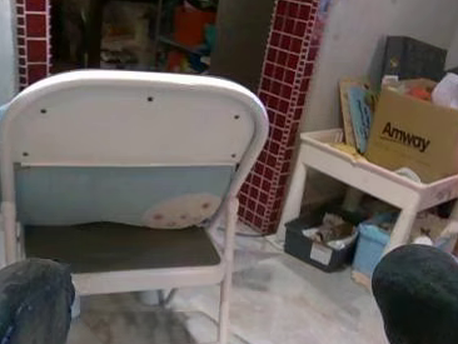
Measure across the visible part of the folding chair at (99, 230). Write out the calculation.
Real span ~ 43.7 cm
Edge pixels: (0, 214), (233, 252)
Span in the image = sqrt((233 - 0)**2 + (252 - 214)**2) = 236 px
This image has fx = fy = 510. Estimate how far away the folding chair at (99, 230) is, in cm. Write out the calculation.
Distance from the camera = focal length * real span / span in the image = 510 * 43.7 / 236 = 94.4 cm
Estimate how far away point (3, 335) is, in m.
0.067
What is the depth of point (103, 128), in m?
0.766
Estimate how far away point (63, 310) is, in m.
0.094
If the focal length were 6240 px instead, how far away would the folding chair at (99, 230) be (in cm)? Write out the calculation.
Distance from the camera = focal length * real span / span in the image = 6240 * 43.7 / 236 = 1155.5 cm
